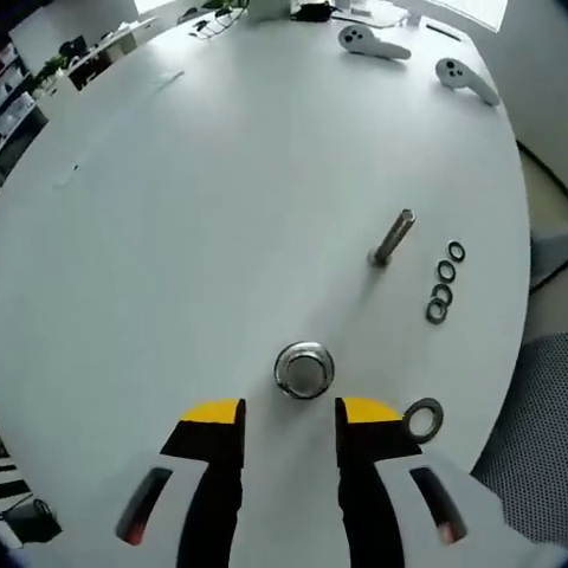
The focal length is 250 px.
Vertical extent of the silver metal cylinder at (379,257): 6.1 cm
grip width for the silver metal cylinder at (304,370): 3.8 cm
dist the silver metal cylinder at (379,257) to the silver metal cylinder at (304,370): 9.4 cm
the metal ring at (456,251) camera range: 17.6 cm
